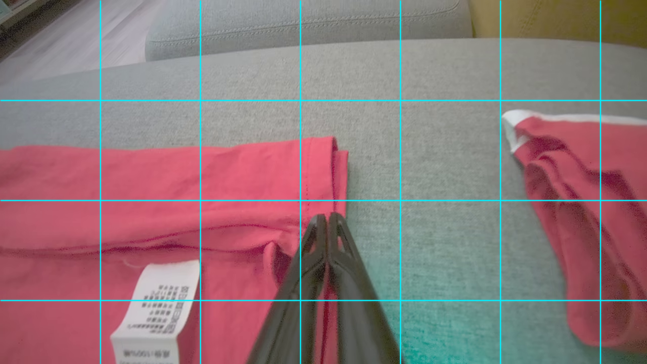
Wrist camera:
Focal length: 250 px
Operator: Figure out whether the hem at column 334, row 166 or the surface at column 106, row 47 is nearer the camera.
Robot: the hem at column 334, row 166
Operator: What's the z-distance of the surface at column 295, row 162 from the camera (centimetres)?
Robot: around 13.0 centimeters
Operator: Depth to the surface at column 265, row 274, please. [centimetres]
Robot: around 10.5 centimeters
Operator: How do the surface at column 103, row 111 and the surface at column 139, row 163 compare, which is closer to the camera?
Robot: the surface at column 139, row 163
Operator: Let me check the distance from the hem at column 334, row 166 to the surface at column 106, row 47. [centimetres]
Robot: around 175.2 centimeters
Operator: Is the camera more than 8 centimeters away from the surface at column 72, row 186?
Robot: yes
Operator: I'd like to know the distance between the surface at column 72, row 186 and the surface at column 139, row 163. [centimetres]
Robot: around 3.9 centimeters
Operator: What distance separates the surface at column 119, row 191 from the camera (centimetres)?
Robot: around 13.3 centimeters
